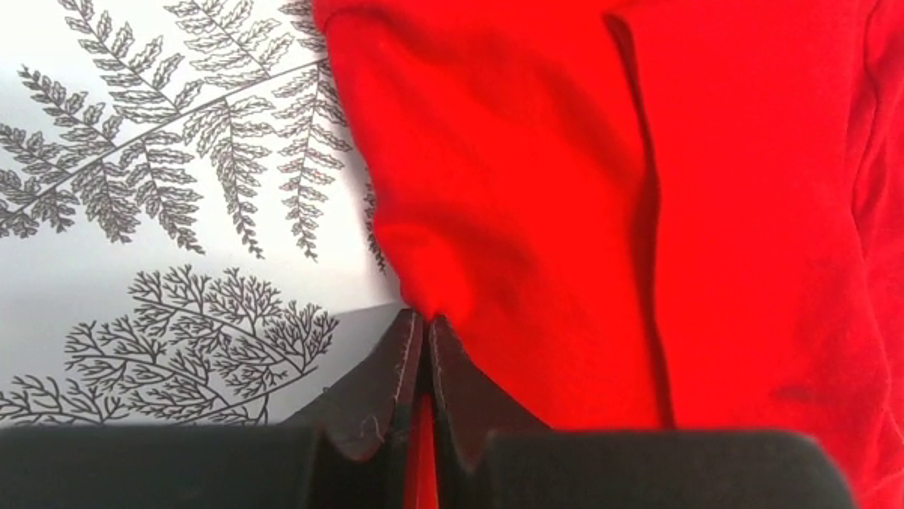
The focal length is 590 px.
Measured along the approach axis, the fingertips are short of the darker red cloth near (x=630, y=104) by 0.06 m.
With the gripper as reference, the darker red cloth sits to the right.
